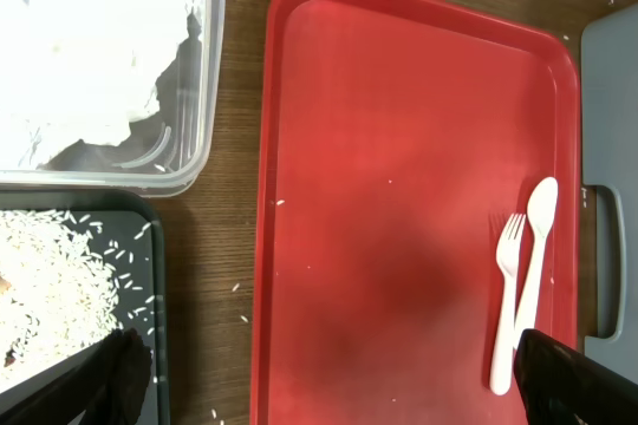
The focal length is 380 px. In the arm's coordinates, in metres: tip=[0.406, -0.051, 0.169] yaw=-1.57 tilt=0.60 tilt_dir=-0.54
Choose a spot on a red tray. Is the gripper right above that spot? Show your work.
Red tray: at (420, 130)
Where the gripper would land: (243, 273)
Error right in the image ≈ 0.139 m
Error up in the image ≈ 0.114 m
Image right, in the arm's axes = (cos(yaw), sin(yaw)) = (cos(-1.57), sin(-1.57)) = (0.001, -1.000)
Image up, in the arm's axes = (-sin(yaw), cos(yaw)) = (1.000, 0.001)
Move = error right × image right + error up × image up = 0.139 × (0.001, -1.000) + 0.114 × (1.000, 0.001) = (0.114, -0.139) m
New position = tip + move = (0.406, -0.051) + (0.114, -0.139) = (0.520, -0.190) m
Length of the move = √(0.114² + (-0.139)²) = 0.180 m
Lined up (within 0.02 m)? 0.180 ≥ 0.02, so no
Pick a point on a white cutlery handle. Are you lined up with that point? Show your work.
White cutlery handle: at (501, 370)
Where the gripper would land: (243, 273)
Error right in the image ≈ 0.219 m
Error up in the image ≈ -0.088 m
Image right, in the arm's axes = (cos(yaw), sin(yaw)) = (cos(-1.57), sin(-1.57)) = (0.001, -1.000)
Image up, in the arm's axes = (-sin(yaw), cos(yaw)) = (1.000, 0.001)
Move = error right × image right + error up × image up = 0.219 × (0.001, -1.000) + (-0.088) × (1.000, 0.001) = (-0.088, -0.219) m
New position = tip + move = (0.406, -0.051) + (-0.088, -0.219) = (0.318, -0.270) m
Length of the move = √((-0.088)² + (-0.219)²) = 0.236 m
Lined up (within 0.02 m)? 0.236 ≥ 0.02, so no
